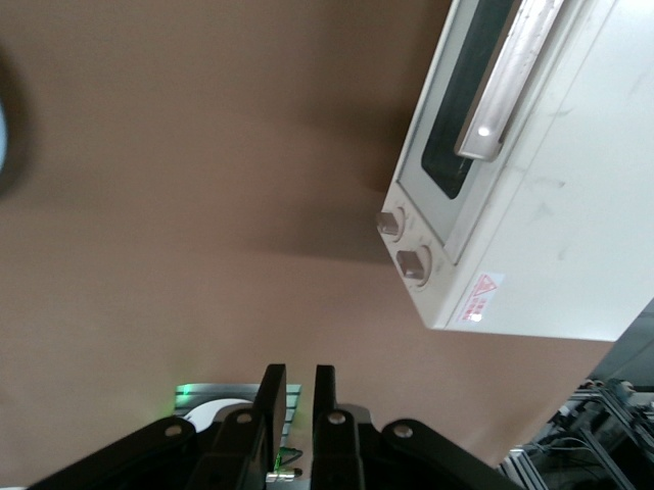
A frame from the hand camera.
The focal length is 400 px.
Q1. Is the spot at pixel (51, 282) less than 100 cm out from the lens? Return JSON.
A1. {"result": true}

Q2. From where this photo was taken, how far away is the spot at pixel (333, 280)? (in cm) Return JSON.
A2. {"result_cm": 54.0}

Q3. Tell me if the spot at pixel (435, 340) is beyond 31 cm from the camera. Return JSON.
A3. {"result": true}

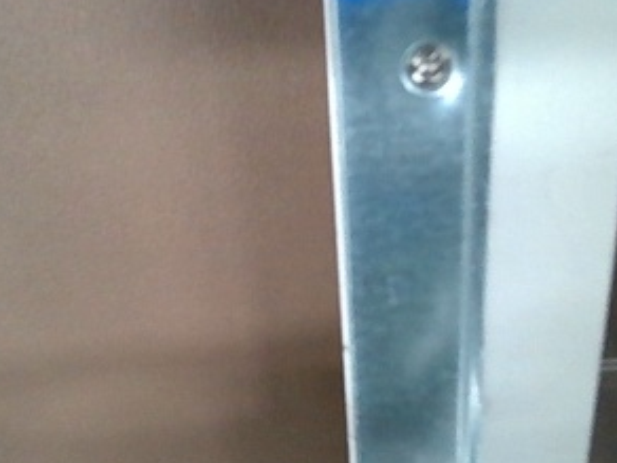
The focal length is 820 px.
Q4. Is the spot at pixel (442, 237) less than 7 cm out from the lens? Return JSON.
A4. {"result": false}

Q5. From where this photo was taken, how far away is the spot at pixel (68, 343)? (in cm) Return JSON.
A5. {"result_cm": 16.0}

Q6. Tell me if the spot at pixel (561, 421) is beyond 8.3 cm from the camera. Return JSON.
A6. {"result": true}

